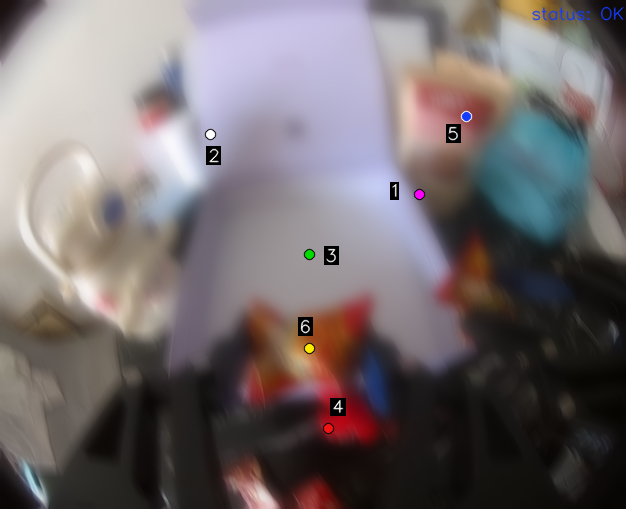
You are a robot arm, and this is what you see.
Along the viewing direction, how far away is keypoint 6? 3.4 inches
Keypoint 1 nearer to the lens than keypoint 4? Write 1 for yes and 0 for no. 0
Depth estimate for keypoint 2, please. 9.3 inches
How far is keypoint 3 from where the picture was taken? 9.8 inches
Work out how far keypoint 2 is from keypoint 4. 11.8 inches
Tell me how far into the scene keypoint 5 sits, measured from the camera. 7.1 inches
